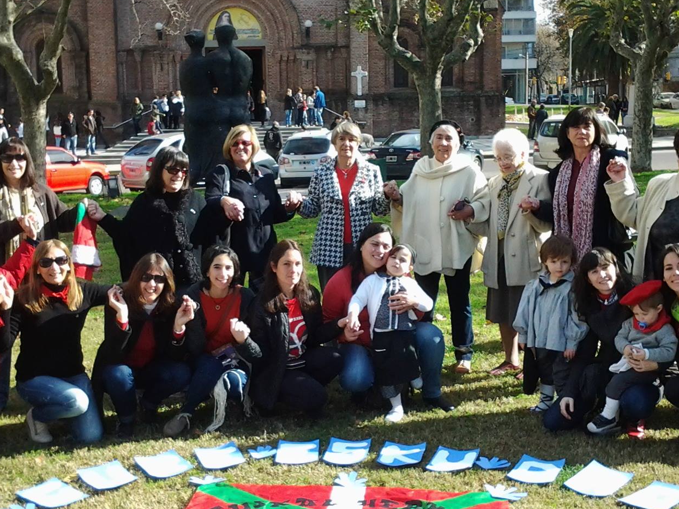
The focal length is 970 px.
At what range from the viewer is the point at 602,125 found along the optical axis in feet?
21.3

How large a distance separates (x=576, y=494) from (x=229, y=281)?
2.49 m

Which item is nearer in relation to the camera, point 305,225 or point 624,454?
point 624,454

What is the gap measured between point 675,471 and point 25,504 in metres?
3.40

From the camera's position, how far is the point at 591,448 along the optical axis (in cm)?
564

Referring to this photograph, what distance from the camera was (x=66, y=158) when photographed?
909 inches

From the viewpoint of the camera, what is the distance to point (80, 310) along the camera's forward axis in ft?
19.5

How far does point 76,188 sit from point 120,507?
61.0ft

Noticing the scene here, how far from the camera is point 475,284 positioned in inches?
430

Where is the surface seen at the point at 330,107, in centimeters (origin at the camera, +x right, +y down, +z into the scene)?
(-34, -540, 3542)

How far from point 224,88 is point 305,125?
25.7m

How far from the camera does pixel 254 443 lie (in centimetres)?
581

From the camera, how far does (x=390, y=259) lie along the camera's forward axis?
20.6 feet

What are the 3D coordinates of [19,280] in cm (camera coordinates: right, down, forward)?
(-200, 16, 608)

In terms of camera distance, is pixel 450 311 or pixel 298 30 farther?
pixel 298 30

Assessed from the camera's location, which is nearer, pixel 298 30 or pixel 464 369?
pixel 464 369

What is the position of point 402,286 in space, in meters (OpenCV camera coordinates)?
(0.41, 0.20, 6.32)

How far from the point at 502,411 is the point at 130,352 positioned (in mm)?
2409

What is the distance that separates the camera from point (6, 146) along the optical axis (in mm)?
6242

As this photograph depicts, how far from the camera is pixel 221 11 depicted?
34687 millimetres

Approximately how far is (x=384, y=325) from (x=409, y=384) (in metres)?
0.48

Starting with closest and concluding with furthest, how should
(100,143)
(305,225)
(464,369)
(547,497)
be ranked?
(547,497)
(464,369)
(305,225)
(100,143)

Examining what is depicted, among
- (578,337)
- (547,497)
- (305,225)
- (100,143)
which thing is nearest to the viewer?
(547,497)
